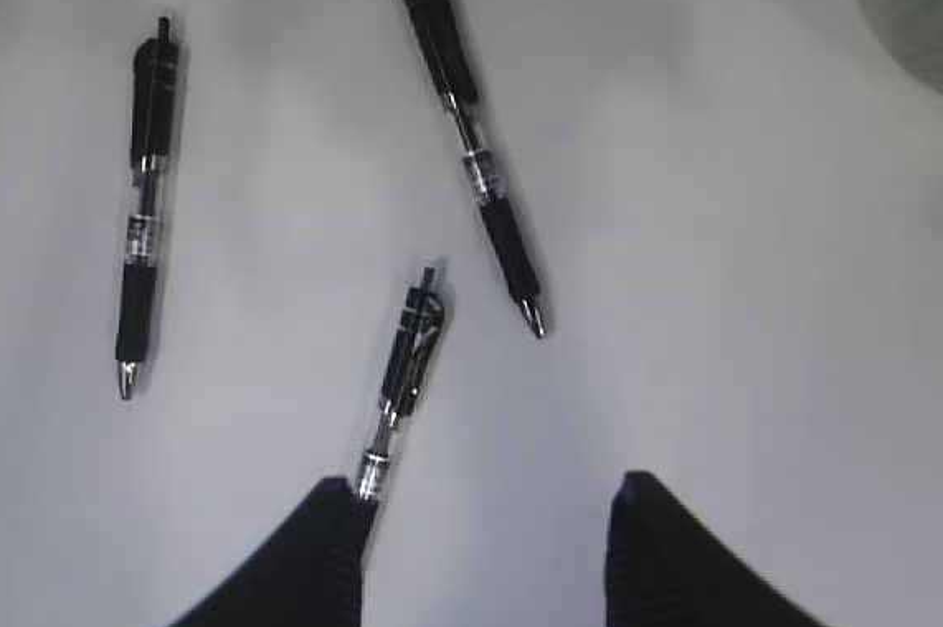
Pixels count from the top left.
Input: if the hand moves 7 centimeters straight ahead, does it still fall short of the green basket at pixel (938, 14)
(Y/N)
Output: Y
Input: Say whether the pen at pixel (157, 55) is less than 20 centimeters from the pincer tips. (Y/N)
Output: N
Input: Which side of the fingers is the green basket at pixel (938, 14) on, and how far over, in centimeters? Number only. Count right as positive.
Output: +13
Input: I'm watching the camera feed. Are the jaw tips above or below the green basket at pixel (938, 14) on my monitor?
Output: below
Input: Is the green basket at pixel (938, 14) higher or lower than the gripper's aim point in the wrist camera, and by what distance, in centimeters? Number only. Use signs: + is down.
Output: -6
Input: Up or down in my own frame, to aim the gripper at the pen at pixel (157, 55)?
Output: up
